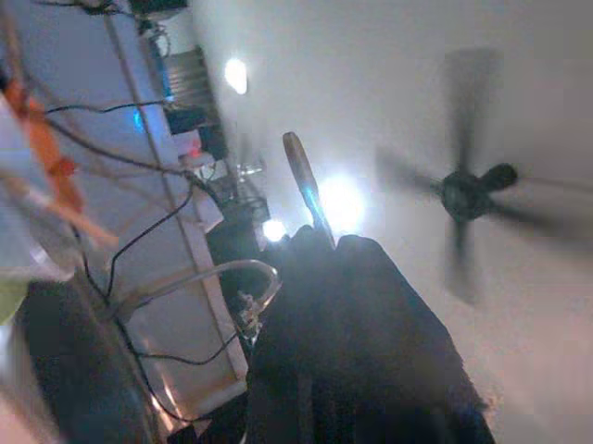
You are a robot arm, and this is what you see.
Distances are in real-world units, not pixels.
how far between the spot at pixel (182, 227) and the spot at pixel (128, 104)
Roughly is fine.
24 centimeters
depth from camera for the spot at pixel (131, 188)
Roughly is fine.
67 centimeters
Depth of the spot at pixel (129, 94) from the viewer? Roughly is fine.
62 centimeters
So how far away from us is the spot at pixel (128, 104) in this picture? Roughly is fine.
62 centimeters
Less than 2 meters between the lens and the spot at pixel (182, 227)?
Yes
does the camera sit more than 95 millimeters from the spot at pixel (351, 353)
No
